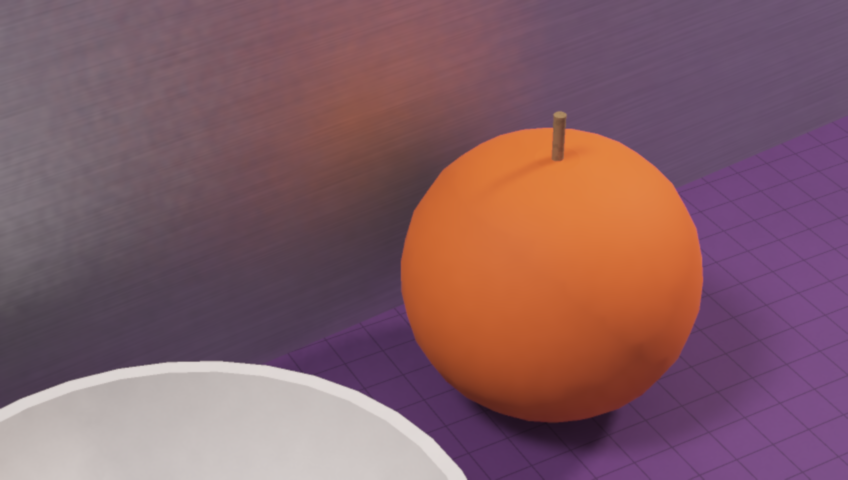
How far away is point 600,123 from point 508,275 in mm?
89

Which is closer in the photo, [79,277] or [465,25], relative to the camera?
[79,277]

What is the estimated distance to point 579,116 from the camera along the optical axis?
389mm

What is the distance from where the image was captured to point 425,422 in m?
0.352

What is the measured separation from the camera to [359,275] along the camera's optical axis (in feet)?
1.220

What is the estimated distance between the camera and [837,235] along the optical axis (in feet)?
1.338

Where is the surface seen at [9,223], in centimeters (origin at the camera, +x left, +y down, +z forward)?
(7.8, -0.3, 31.0)

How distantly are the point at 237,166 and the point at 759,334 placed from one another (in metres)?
0.127

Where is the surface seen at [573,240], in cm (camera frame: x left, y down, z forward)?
(-2.9, 0.0, 31.7)

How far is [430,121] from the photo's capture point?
0.361m

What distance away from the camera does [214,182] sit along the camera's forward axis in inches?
13.14

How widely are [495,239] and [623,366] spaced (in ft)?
0.118

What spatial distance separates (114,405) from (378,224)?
3.23 inches

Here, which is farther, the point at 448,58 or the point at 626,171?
the point at 448,58

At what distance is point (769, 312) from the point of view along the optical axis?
15.08 inches

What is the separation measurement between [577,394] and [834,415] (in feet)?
0.211

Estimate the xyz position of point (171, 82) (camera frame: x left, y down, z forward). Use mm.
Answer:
(48, -30, 315)

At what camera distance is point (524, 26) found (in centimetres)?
36.3

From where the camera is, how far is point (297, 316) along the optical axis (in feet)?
1.203

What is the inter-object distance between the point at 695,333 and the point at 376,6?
107 millimetres
